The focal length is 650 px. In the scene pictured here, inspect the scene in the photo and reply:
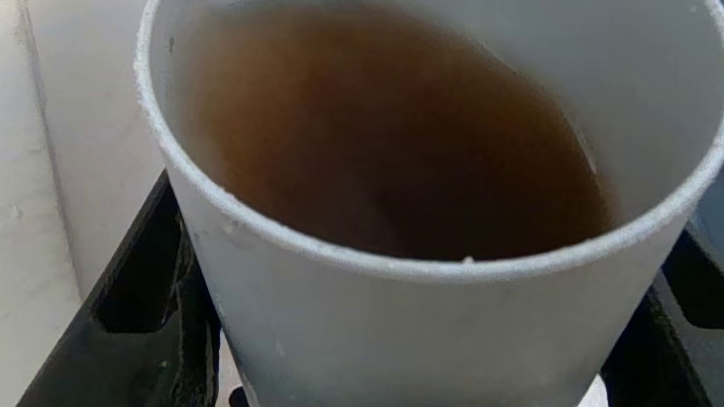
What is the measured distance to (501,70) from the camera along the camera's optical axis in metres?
0.11

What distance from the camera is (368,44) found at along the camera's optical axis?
0.11 meters

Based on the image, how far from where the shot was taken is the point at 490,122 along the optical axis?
11.3 cm

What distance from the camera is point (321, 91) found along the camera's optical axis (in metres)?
0.11

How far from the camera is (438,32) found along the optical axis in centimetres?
11.3

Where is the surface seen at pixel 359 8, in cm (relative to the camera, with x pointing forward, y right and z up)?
(10.8, -0.1, 3.3)

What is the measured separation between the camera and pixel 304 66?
0.349ft

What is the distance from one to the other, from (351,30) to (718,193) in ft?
2.53

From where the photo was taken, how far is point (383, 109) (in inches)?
4.54

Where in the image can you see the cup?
[438, 356]

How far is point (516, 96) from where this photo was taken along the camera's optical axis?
11.1cm

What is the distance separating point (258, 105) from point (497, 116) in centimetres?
4.1

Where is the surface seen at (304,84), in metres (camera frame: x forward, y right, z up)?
(0.108, -0.010, 0.020)
